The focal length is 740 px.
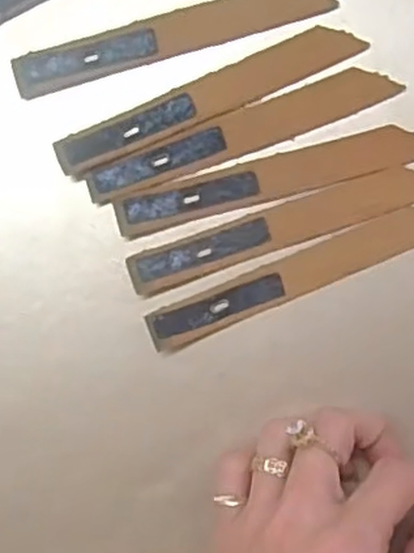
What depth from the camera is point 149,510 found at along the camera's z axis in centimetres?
29.5

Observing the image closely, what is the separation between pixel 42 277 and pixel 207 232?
6.9 centimetres

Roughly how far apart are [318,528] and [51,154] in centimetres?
17.4

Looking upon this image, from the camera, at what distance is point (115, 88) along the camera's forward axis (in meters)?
0.30

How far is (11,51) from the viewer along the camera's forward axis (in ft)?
0.98

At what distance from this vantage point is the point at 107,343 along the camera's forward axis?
299 millimetres

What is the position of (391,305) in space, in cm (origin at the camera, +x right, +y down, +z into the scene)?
(7.4, 1.2, 29.1)

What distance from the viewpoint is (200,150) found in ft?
0.97

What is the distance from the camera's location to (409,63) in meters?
0.29

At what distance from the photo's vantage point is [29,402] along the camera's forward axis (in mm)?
300

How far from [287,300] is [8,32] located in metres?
0.15

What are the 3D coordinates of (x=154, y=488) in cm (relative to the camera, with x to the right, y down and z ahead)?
(-2.1, 8.6, 29.5)

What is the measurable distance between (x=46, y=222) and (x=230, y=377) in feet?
0.32

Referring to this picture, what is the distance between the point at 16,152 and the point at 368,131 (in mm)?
140

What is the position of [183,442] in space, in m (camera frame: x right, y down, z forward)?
(-0.009, 0.067, 0.295)

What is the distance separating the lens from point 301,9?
0.29m

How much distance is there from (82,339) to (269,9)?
0.15 metres

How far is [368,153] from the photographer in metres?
0.29
